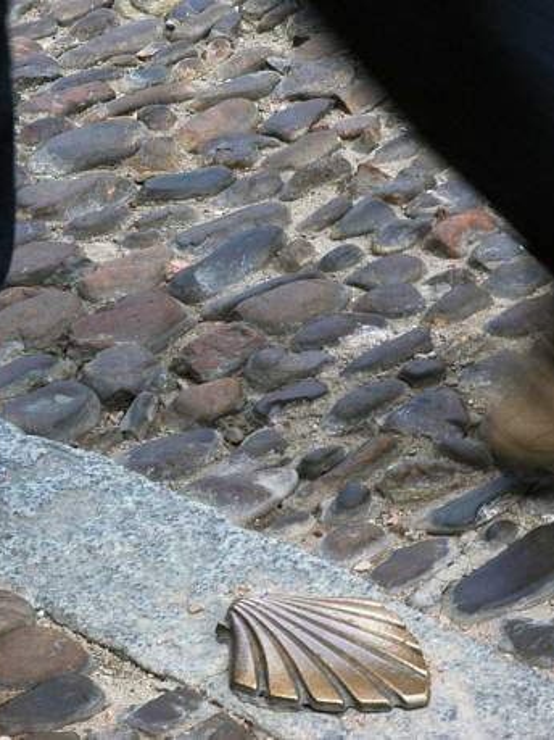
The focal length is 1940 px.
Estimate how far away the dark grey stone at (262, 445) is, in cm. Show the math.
Endpoints: (236, 449), (286, 439)
Physical size ≈ 7.0 cm
Size in the image = √((286 - 236)² + (449 - 439)²) = 51 px
Distance from the camera = focal length × physical size / size in the image = 1940 × 7.0 / 51 = 266.3 cm
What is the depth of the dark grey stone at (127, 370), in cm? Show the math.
Endpoints: (103, 404), (157, 356)
Physical size ≈ 10.8 cm
Size in the image = √((157 - 103)² + (404 - 356)²) = 72 px
Distance from the camera = focal length × physical size / size in the image = 1940 × 10.8 / 72 = 291.0 cm
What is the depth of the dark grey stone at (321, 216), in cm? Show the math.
Endpoints: (298, 231), (352, 198)
Physical size ≈ 11.0 cm
Size in the image = √((352 - 298)² + (231 - 198)²) = 63 px
Distance from the camera = focal length × physical size / size in the image = 1940 × 11.0 / 63 = 338.7 cm
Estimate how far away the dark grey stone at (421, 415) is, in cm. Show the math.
Endpoints: (383, 427), (463, 400)
Physical size ≈ 11.7 cm
Size in the image = √((463 - 383)² + (427 - 400)²) = 84 px
Distance from the camera = focal length × physical size / size in the image = 1940 × 11.7 / 84 = 270.2 cm
